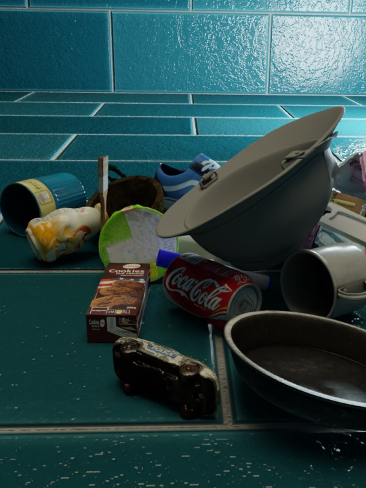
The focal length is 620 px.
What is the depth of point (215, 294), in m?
0.652
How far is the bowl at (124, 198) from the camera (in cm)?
92.9
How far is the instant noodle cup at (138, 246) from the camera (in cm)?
81.5
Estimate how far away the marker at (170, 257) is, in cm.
74.9
